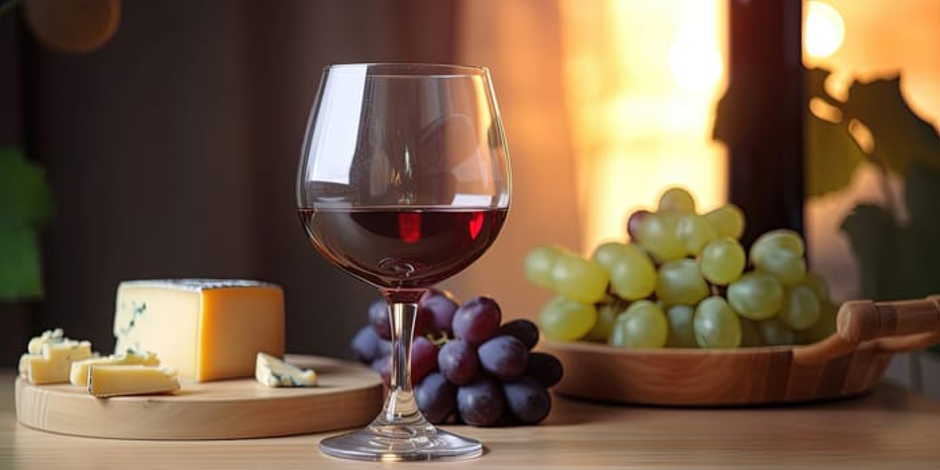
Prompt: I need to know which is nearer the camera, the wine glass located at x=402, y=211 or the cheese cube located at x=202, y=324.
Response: wine glass

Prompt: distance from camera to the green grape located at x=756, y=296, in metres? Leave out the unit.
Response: 0.980

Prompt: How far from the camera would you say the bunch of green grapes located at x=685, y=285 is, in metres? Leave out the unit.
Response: 1.003

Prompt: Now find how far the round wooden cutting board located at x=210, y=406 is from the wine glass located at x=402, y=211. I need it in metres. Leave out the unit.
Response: 0.146

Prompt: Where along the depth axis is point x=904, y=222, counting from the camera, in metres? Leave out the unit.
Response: 1.323

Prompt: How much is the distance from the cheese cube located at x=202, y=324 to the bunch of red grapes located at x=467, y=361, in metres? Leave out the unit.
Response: 0.144

